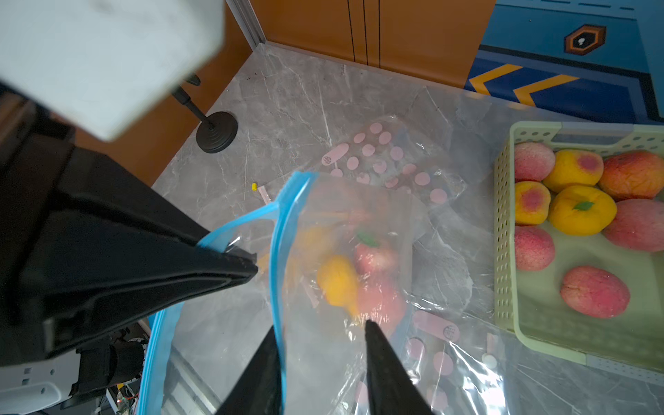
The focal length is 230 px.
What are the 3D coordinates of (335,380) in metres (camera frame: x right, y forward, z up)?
(0.017, 0.367, -0.262)

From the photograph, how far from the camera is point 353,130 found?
52.3 centimetres

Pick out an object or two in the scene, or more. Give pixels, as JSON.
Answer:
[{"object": "clear plastic bag", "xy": [359, 204]}]

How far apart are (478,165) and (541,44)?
0.653ft

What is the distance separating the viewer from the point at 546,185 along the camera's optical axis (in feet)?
1.22

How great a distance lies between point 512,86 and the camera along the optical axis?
0.46 meters

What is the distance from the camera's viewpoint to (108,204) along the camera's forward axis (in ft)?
0.25

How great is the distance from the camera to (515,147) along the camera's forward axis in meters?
0.38

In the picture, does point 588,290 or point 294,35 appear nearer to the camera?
point 588,290

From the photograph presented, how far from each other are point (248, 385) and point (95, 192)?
0.238ft

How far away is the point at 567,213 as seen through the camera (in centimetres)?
32.9

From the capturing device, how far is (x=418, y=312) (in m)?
0.37

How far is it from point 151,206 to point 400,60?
1.996ft

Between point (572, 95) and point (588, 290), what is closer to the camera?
point (588, 290)

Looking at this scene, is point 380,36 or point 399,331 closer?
point 399,331

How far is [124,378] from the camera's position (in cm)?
41.1

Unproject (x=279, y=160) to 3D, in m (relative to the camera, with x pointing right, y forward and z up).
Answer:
(-0.105, 0.542, 0.092)

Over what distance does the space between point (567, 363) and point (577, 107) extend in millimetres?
410
